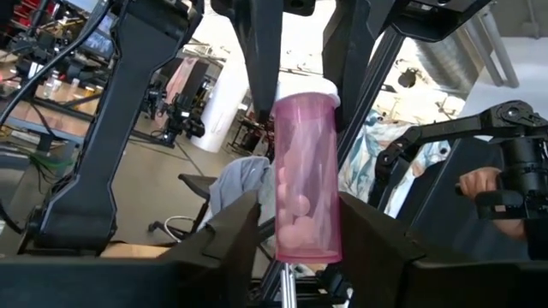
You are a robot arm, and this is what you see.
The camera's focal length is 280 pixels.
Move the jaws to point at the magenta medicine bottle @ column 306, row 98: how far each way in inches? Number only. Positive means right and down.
(+0.1, -1.6)
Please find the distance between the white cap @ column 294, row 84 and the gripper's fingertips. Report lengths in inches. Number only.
1.9
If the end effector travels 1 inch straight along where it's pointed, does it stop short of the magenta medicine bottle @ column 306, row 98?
no
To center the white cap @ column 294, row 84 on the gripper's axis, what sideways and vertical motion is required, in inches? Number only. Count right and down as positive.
(-0.1, -1.8)
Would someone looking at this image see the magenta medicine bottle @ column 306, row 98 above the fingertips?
yes
